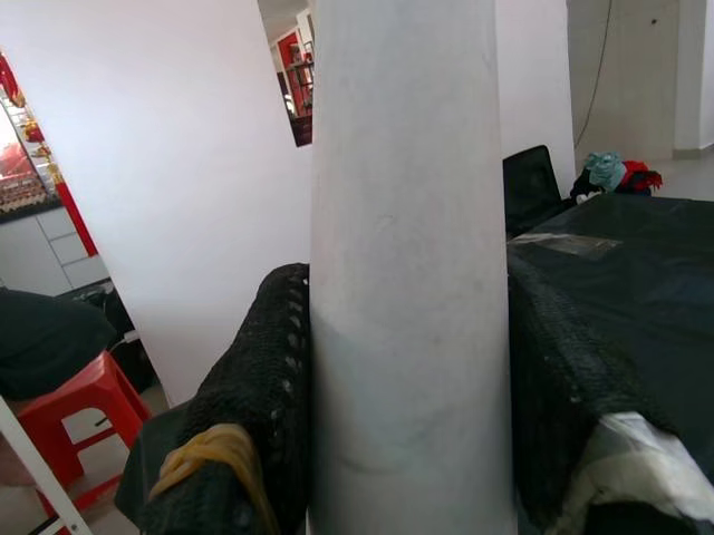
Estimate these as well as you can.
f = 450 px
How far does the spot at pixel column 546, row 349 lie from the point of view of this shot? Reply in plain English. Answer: The photo places the spot at pixel column 546, row 349 at a depth of 63 millimeters.
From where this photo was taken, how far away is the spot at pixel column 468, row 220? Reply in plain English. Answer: The z-distance from the camera to the spot at pixel column 468, row 220 is 65 millimeters.
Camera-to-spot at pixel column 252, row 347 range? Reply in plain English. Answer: In this image, the depth of the spot at pixel column 252, row 347 is roughly 64 millimeters.
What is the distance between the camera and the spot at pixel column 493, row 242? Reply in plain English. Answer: In this image, the depth of the spot at pixel column 493, row 242 is roughly 69 millimeters.
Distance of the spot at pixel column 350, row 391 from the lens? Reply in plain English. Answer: The camera sees the spot at pixel column 350, row 391 at a depth of 66 millimeters.
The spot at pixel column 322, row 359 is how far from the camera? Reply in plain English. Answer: From the lens, the spot at pixel column 322, row 359 is about 69 millimeters away.
